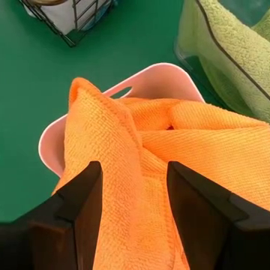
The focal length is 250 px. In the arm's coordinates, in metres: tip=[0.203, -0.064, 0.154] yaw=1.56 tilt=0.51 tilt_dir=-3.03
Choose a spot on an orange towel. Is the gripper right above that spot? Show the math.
Orange towel: pixel (187, 150)
Going straight down, the gripper lands at: (134, 175)
Gap right in the picture ~ 0.039 m
Gap up in the picture ~ 0.016 m
Picture right, in the arm's axes = (cos(yaw), sin(yaw)) = (cos(1.56), sin(1.56)) = (0.011, 1.000)
Picture up, in the arm's axes = (-sin(yaw), cos(yaw)) = (-1.000, 0.011)
Move = gap right * picture right + gap up * picture up = 0.039 * (0.011, 1.000) + 0.016 * (-1.000, 0.011) = (-0.016, 0.039) m
New position = tip + move = (0.203, -0.064) + (-0.016, 0.039) = (0.187, -0.025) m
Length of the move = sqrt((-0.016)**2 + 0.039**2) = 0.042 m
Lined up (within 0.02 m)? 0.042 >= 0.02, so no
